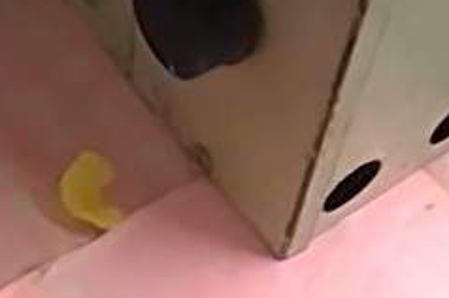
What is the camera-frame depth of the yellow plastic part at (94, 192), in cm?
34.3
